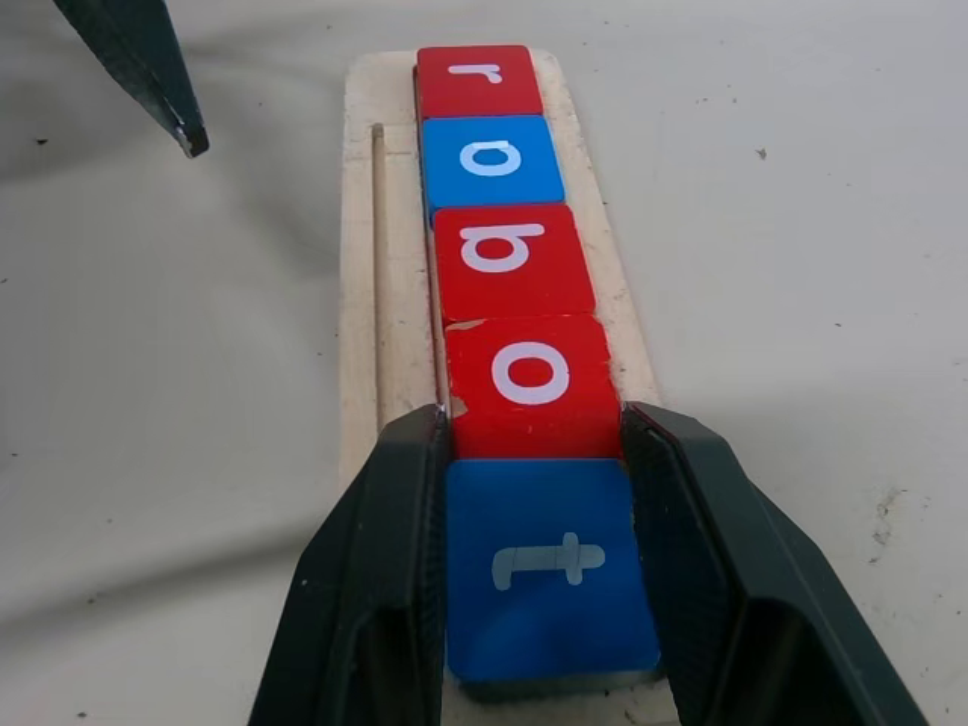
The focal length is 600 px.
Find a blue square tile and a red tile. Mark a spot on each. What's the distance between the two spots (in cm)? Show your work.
Blue square tile: pixel (495, 159), depth ~ 14.5 cm
Red tile: pixel (472, 79), depth ~ 16.3 cm
Offset in the image plane ~ 2.9 cm
Depth offset = 16.3 - 14.5 = 1.8 cm
Distance = sqrt(offset in the image plane**2 + depth offset**2) = sqrt(2.9**2 + 1.8**2) = 3.4 cm
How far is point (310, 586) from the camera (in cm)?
6.2
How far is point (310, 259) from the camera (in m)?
0.143
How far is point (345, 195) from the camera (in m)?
0.146
